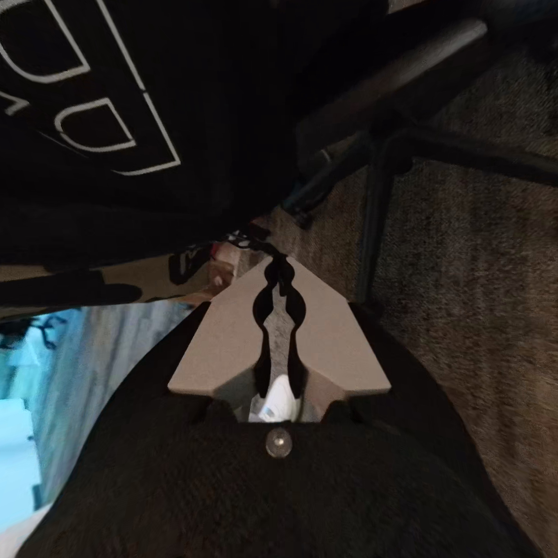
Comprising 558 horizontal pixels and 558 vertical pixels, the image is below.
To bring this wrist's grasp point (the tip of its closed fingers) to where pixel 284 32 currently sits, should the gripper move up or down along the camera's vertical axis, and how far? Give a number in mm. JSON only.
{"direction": "up", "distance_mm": 154}

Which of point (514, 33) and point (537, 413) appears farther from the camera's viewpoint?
point (537, 413)

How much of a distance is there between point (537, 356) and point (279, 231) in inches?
27.95

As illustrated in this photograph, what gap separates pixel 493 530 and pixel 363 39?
0.280 m

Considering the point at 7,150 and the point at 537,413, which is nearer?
the point at 7,150

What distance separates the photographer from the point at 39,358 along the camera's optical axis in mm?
3972

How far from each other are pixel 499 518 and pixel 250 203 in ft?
0.464

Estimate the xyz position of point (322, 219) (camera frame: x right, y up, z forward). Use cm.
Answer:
(13.8, 19.0, 74.8)

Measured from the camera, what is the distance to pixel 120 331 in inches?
68.67

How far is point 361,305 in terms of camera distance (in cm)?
60.3

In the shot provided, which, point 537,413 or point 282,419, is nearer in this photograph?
point 537,413

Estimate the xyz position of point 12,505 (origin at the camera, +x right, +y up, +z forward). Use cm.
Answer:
(-223.2, -189.4, 195.7)

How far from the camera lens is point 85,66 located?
75 millimetres

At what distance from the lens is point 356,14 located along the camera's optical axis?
0.163 meters

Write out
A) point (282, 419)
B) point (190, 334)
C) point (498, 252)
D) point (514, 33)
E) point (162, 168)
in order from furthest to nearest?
1. point (282, 419)
2. point (498, 252)
3. point (514, 33)
4. point (162, 168)
5. point (190, 334)

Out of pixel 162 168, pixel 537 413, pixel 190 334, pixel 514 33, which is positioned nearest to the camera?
pixel 190 334

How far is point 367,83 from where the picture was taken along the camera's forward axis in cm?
18.3

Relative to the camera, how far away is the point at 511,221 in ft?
1.497

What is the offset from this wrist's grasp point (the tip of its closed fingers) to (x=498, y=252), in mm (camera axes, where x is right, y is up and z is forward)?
(430, 37, 306)

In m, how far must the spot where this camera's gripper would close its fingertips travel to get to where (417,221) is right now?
0.548

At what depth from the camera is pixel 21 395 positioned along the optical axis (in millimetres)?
4098

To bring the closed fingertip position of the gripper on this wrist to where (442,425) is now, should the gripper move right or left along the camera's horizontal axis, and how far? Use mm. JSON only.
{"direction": "right", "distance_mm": 39}

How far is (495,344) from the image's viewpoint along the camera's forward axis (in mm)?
434

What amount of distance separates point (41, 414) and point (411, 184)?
177.58 inches

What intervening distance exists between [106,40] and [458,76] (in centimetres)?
20.5

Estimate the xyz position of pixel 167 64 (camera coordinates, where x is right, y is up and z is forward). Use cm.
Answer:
(-4.0, 7.8, 8.5)

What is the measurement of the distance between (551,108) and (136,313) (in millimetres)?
2005
